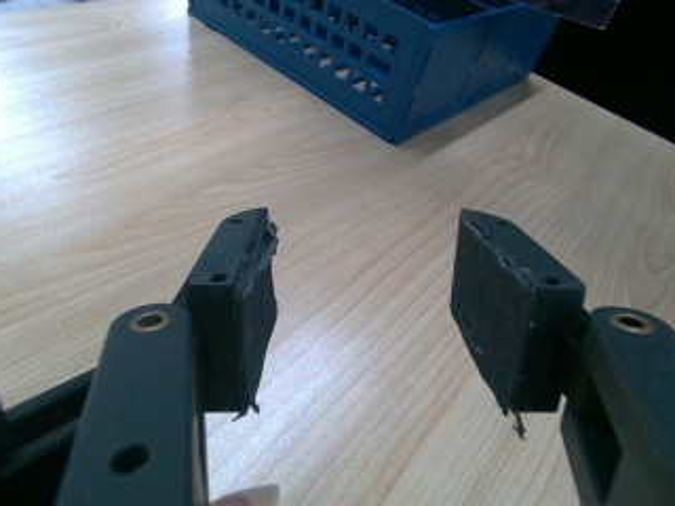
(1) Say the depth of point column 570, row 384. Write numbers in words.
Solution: Seventy-six millimetres.
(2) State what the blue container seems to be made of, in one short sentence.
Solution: It seems to be made of plastic.
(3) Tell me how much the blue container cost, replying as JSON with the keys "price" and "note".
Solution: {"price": null, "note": "The price can't be told from the photo."}
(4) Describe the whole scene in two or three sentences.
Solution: Two dark gripper jaws are held open above a pale, wood-grained surface, with nothing between them. A blue container with rows of holes in its side stands further back, and the corner of a dark, glossy item shows at the top right. A fingertip is just visible at the bottom edge.
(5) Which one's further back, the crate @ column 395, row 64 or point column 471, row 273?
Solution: The crate @ column 395, row 64.
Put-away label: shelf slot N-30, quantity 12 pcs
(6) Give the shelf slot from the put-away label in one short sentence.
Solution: The shelf slot is N-30.
